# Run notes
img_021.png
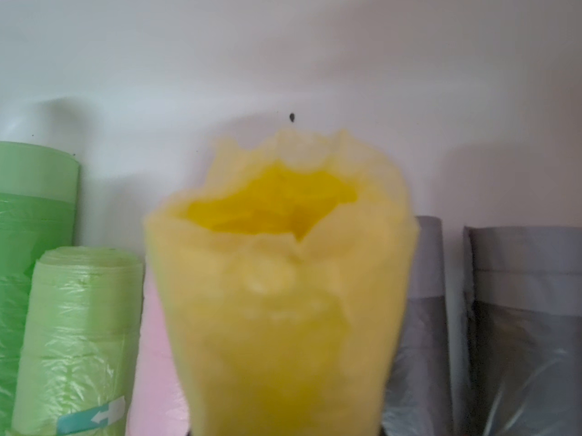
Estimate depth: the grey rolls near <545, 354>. Around 4.2 inches.
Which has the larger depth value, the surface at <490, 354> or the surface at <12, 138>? My answer is the surface at <12, 138>.
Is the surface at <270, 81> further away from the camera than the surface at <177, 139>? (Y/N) N
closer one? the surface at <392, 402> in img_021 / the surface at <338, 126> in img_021 the surface at <392, 402> in img_021
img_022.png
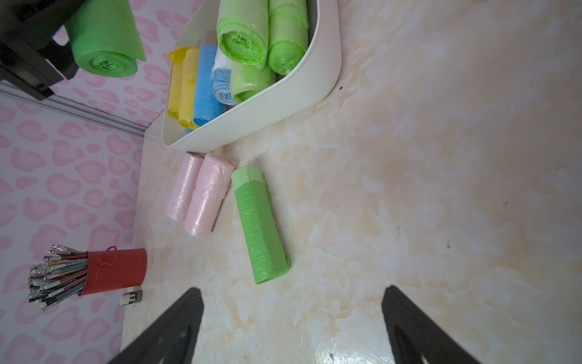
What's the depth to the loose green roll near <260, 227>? 10.3 inches, roughly.
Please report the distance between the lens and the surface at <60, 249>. About 17.8 inches from the camera.
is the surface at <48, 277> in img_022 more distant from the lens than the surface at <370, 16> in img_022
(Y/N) Y
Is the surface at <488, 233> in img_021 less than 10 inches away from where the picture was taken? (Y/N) Y
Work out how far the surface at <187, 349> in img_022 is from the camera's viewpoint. Roughly 3.3 inches.
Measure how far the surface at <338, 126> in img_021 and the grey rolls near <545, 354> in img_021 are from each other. About 4.7 inches apart.
